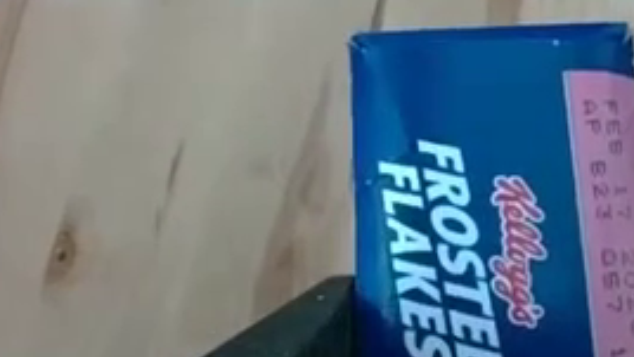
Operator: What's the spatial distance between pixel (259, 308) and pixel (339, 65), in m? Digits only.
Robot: 0.079
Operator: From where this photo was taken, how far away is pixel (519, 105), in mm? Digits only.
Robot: 101
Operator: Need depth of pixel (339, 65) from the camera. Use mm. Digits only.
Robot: 247
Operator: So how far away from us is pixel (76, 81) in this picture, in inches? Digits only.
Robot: 10.4
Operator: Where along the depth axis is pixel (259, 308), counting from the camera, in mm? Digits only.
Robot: 229
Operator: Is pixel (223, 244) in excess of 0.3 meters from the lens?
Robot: nope
